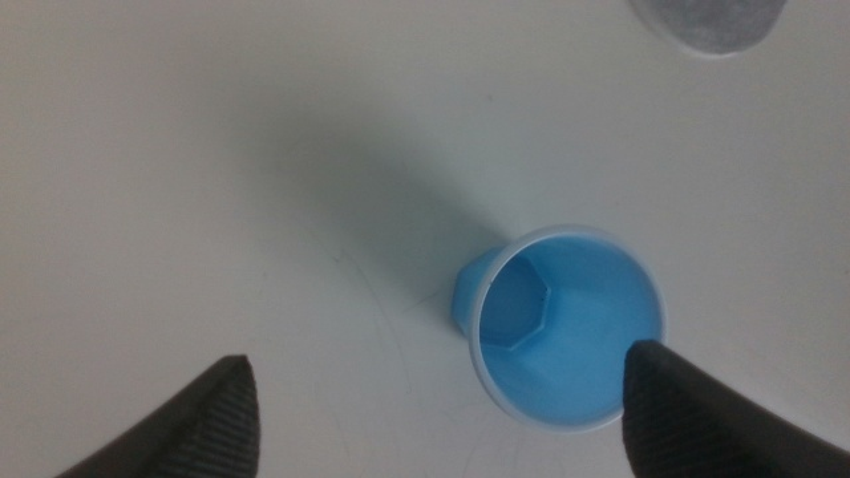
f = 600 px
Prompt: In which direction and by how much should the end effector translate sideways to align with the cup in cm?
Response: 5.7 centimeters right

Prompt: If the end effector travels 20 centimeters straight along where it's pointed, does it stop short of the cup? Yes or no?
Response: No

